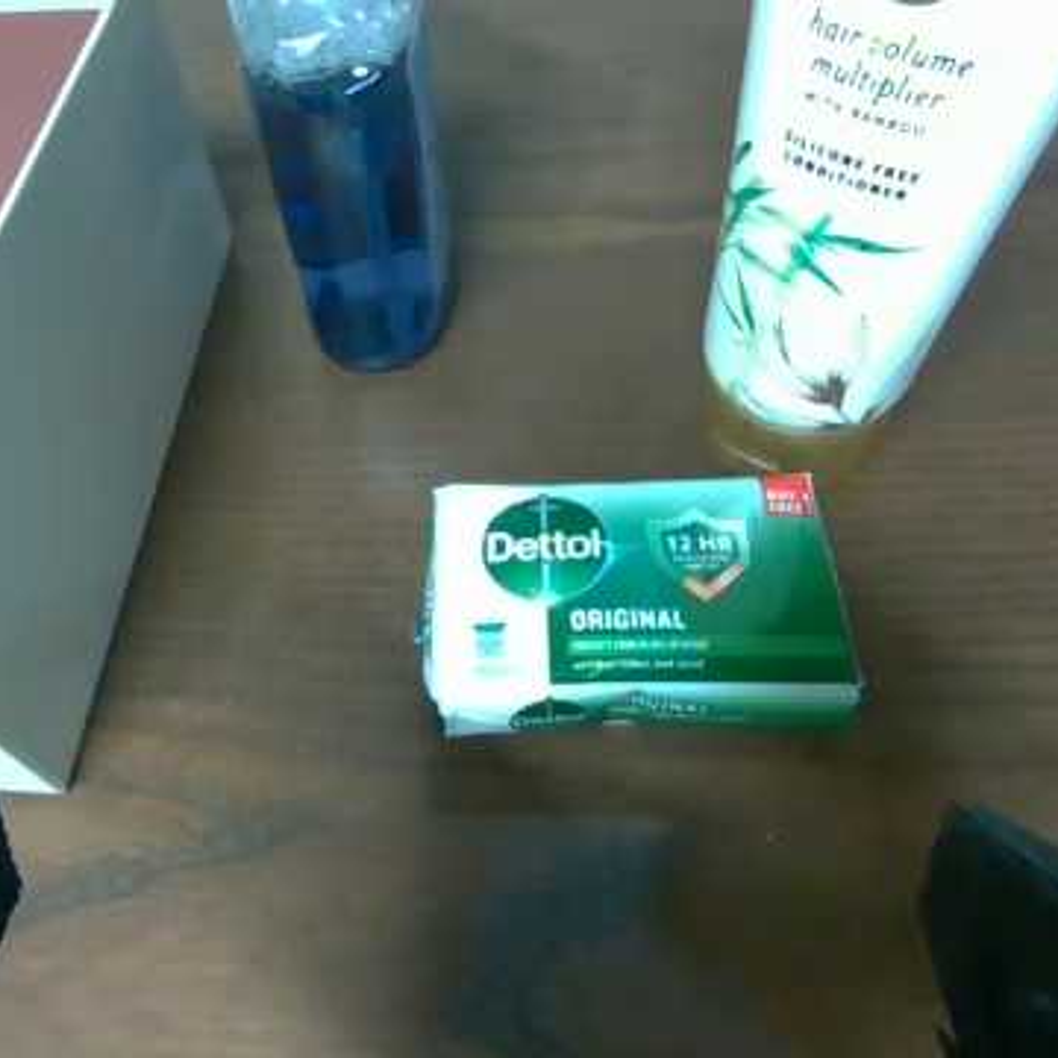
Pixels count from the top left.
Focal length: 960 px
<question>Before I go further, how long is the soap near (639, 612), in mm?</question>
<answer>Around 85 millimetres.</answer>
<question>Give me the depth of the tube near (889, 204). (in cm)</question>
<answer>Around 16.8 centimetres.</answer>
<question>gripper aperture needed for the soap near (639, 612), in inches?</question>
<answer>Around 2.0 inches.</answer>
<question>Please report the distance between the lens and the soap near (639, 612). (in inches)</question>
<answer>Around 7.6 inches.</answer>
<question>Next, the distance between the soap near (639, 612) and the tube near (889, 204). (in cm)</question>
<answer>Around 8.8 centimetres.</answer>
